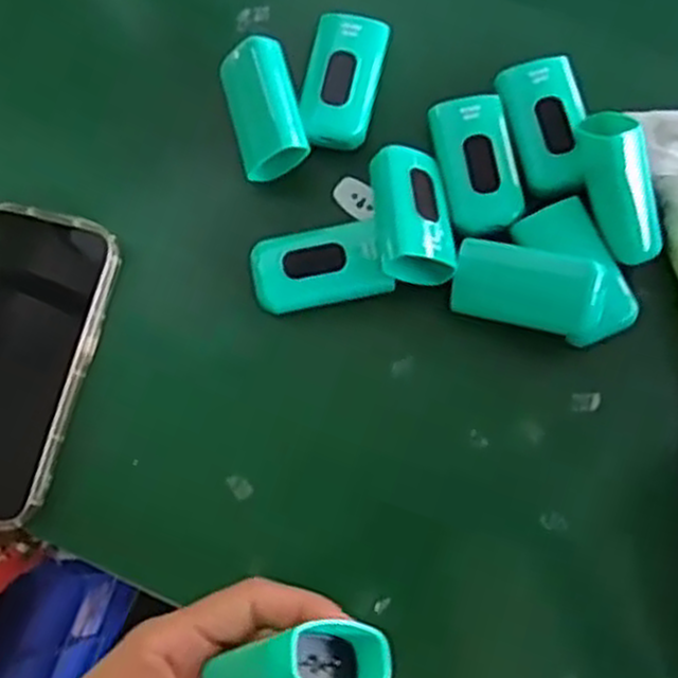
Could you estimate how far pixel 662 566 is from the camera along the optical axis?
0.383m

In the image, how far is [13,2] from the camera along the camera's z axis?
0.471 m

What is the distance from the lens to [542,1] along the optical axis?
1.313 metres

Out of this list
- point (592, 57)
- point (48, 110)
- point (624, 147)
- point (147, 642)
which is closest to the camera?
point (147, 642)

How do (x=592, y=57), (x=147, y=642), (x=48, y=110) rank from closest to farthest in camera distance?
(x=147, y=642) < (x=48, y=110) < (x=592, y=57)

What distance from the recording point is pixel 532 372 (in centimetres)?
40.8

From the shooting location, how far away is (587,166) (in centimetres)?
40.3

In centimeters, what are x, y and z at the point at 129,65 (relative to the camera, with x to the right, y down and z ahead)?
(-13.4, -17.6, 53.4)

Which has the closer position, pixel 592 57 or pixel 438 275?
pixel 438 275

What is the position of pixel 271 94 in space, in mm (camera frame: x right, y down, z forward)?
(-33, -118, 405)

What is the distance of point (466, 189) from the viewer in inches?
16.15

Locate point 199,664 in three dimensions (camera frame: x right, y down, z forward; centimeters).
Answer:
(-4.9, 11.5, 30.2)

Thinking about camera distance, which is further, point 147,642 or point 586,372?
point 586,372

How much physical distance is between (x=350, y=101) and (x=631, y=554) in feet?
0.821

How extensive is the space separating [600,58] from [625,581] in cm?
103.1

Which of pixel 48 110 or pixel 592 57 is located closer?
pixel 48 110

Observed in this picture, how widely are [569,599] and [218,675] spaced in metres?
0.173

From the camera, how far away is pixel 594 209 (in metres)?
0.402

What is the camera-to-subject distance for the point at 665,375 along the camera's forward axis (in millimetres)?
399

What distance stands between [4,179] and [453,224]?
26.5cm

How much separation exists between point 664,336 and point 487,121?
0.132 metres

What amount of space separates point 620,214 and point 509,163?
5.7cm

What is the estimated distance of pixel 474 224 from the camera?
40.8cm
